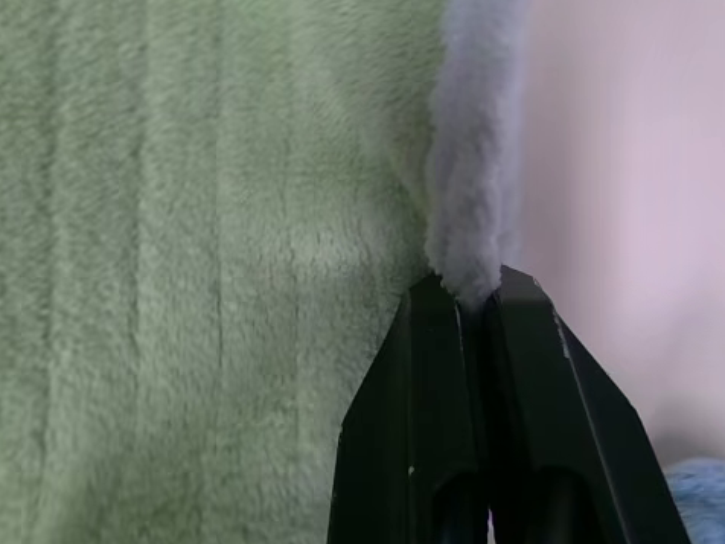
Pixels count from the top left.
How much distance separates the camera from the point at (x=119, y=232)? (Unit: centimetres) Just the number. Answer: 8.4
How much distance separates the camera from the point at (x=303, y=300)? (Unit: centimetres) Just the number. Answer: 9.2
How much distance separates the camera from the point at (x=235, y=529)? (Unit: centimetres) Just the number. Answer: 8.5
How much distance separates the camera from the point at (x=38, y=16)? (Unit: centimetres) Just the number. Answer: 8.5
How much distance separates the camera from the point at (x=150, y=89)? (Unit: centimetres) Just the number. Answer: 8.9
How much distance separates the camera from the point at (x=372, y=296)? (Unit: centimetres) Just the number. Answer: 9.5
